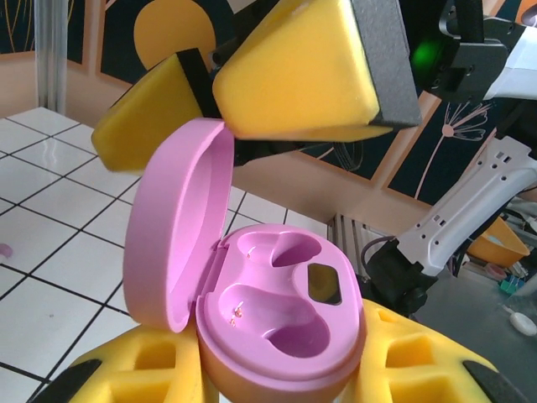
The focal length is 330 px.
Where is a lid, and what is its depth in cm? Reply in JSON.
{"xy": [176, 222], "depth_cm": 6.2}
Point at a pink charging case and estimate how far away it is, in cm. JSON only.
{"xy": [250, 356], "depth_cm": 6.4}
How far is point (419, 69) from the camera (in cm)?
22.2
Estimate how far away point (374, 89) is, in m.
0.080
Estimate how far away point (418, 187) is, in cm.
75.5
